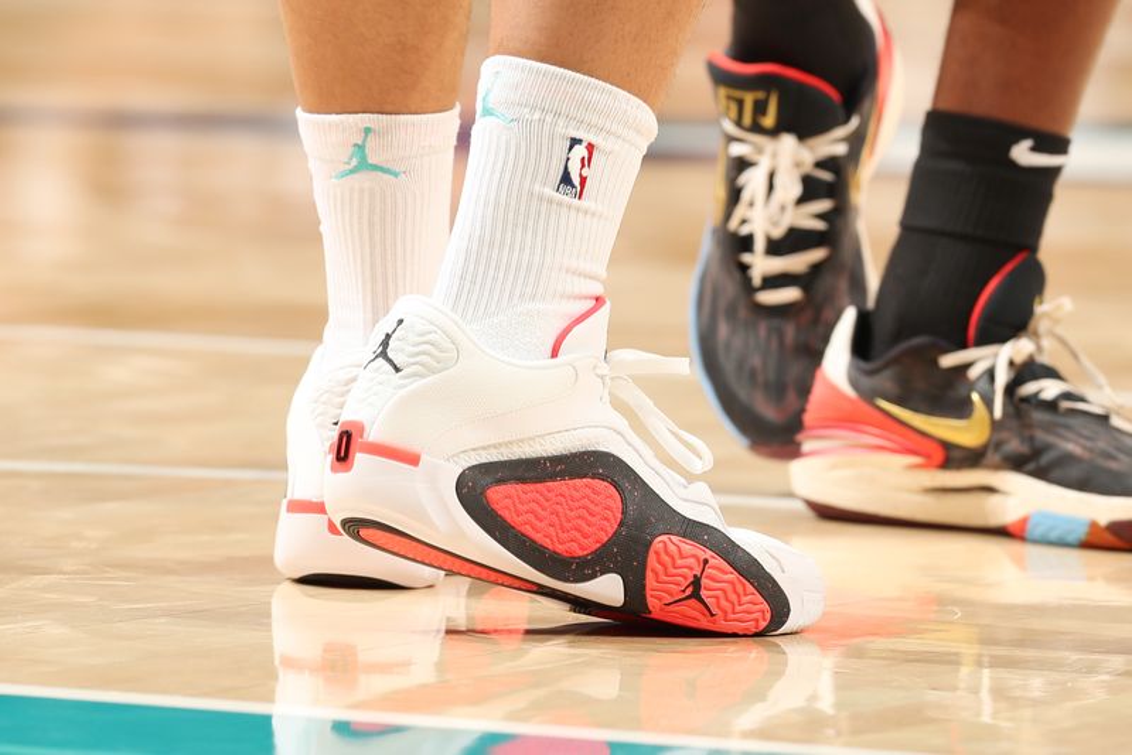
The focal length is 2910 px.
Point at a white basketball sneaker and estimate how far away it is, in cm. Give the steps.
Position in the image: (551, 480)
Endpoints: (351, 390), (818, 607)
Apparent span = √((818 - 351)² + (607 - 390)²) = 515 px
Physical span ≈ 28.2 cm
Distance = focal length · physical span / apparent span = 2910 · 28.2 / 515 = 159.3 cm
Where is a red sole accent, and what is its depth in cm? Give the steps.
Position in the image: (440, 559)
Endpoints: (358, 532), (536, 590)
Apparent span = √((536 - 358)² + (590 - 532)²) = 187 px
Physical span ≈ 10.2 cm
Distance = focal length · physical span / apparent span = 2910 · 10.2 / 187 = 158.7 cm
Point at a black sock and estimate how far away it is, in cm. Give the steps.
Position in the image: (968, 232)
Endpoints: (928, 334), (1011, 125)
Apparent span = √((1011 - 928)² + (334 - 125)²) = 225 px
Physical span ≈ 16.1 cm
Distance = focal length · physical span / apparent span = 2910 · 16.1 / 225 = 208.2 cm
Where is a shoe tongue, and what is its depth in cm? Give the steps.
Position in the image: (774, 98)
Endpoints: (712, 81), (846, 118)
Apparent span = √((846 - 712)² + (118 - 81)²) = 139 px
Physical span ≈ 10.5 cm
Distance = focal length · physical span / apparent span = 2910 · 10.5 / 139 = 219.8 cm
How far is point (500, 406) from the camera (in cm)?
157.9
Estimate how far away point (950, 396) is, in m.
2.062
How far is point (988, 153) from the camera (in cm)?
206.8
